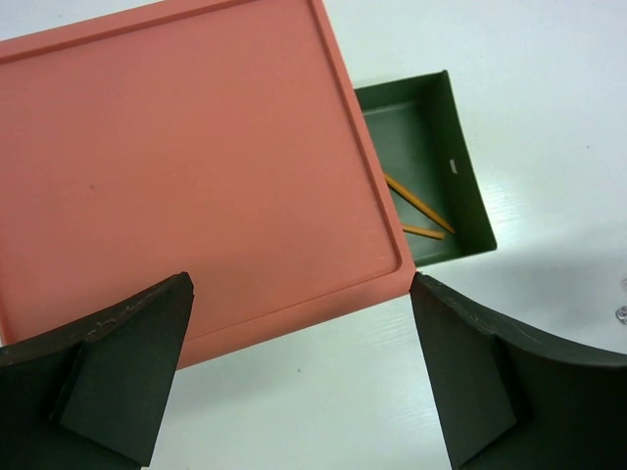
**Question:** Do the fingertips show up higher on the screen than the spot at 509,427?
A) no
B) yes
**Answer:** B

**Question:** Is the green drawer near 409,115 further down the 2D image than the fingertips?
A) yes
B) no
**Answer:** B

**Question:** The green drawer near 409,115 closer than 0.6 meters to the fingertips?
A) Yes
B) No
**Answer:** A

